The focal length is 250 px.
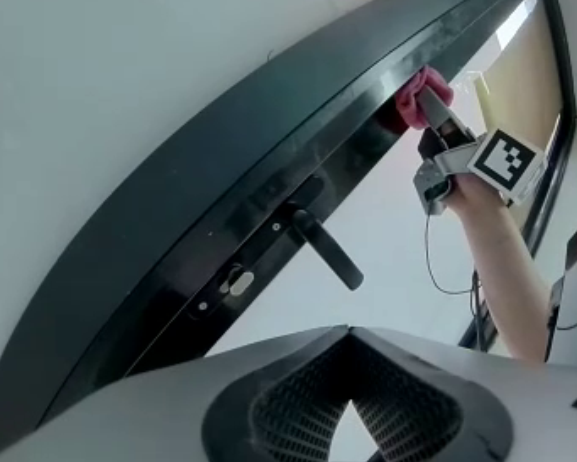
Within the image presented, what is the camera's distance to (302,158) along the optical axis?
24.1 cm

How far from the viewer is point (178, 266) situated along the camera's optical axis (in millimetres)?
231

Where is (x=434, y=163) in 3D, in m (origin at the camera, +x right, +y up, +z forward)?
(0.184, 0.084, 0.282)

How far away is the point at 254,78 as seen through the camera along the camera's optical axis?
207 millimetres

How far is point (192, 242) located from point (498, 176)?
31.8 centimetres

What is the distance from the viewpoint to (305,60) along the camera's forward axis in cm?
21.5

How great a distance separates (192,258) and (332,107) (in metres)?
0.20

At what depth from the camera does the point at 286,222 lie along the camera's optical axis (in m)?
0.29

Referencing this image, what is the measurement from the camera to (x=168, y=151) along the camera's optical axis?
0.642 feet

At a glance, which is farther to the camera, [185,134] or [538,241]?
[538,241]

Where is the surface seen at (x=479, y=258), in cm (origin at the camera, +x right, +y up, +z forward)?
(23.7, -4.4, 26.8)

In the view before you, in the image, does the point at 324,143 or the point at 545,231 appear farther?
the point at 545,231

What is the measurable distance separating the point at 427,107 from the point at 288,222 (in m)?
0.24

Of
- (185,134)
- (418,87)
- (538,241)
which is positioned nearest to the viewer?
(185,134)

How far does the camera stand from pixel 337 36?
0.724 feet

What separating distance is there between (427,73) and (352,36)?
0.429 ft

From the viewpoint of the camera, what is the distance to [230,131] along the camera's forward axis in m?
0.21

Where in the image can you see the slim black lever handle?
[329,251]
